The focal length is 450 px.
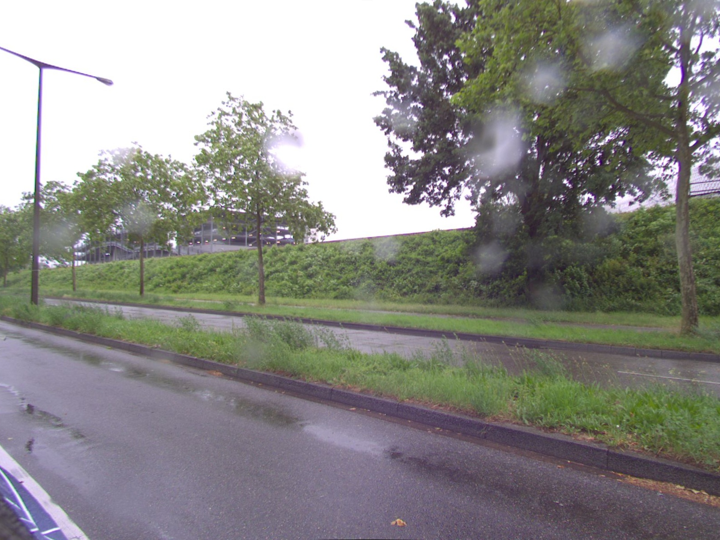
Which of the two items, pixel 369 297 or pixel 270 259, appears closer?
pixel 369 297

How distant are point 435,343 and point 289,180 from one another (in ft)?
52.0

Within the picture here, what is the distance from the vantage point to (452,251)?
34.0m

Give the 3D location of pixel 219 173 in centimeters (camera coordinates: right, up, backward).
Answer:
(-754, 508, -2438)

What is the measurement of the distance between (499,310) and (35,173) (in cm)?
2040

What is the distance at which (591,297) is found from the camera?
2294cm

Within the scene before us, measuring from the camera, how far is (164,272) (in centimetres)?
6202

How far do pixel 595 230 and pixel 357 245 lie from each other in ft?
84.2

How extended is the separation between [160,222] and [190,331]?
21.9m

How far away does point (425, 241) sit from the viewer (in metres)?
37.1

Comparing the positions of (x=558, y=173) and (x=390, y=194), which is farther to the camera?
(x=390, y=194)

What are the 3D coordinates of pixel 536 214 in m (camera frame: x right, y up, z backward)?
(8.20, 2.49, -20.65)

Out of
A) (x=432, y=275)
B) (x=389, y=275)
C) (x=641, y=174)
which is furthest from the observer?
(x=389, y=275)

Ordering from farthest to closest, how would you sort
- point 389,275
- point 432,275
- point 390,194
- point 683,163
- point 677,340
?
1. point 389,275
2. point 432,275
3. point 390,194
4. point 683,163
5. point 677,340

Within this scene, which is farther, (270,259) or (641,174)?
(270,259)

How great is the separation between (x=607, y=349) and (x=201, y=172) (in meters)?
21.0

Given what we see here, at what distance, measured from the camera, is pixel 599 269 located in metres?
24.6

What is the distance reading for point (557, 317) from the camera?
18.7 m

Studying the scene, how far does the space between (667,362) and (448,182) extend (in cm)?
1533

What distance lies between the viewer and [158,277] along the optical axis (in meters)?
61.2

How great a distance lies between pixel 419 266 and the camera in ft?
111

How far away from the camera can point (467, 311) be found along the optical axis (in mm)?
21456

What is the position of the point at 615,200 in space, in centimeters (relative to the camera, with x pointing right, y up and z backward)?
(1123, 294, -1942)
